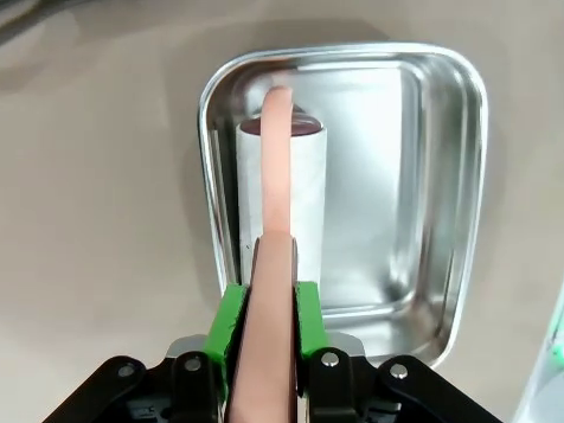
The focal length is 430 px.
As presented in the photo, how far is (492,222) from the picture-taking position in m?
0.259

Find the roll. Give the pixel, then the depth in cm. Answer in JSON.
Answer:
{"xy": [294, 188], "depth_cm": 18.9}

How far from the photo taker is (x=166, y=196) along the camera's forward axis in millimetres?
249

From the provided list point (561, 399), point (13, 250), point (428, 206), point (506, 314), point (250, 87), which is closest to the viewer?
point (250, 87)

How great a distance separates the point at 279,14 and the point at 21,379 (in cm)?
36.5

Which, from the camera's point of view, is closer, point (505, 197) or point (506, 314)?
point (505, 197)

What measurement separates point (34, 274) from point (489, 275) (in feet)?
1.059

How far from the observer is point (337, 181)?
0.808ft

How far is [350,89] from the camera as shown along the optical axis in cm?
22.3

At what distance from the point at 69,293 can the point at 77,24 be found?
0.602ft

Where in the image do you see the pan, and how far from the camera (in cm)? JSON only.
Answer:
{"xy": [442, 200], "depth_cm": 22.6}

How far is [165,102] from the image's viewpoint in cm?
22.6

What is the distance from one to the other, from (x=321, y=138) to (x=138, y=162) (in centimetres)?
11.3

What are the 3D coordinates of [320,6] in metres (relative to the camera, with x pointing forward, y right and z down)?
(0.207, 0.021, -0.107)

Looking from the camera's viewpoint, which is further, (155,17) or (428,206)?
(428,206)

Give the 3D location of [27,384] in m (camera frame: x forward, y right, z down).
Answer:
(0.323, -0.229, 0.161)

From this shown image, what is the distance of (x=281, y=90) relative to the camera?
6.85 inches

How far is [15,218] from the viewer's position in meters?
0.255

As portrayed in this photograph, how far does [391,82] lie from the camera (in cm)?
22.1
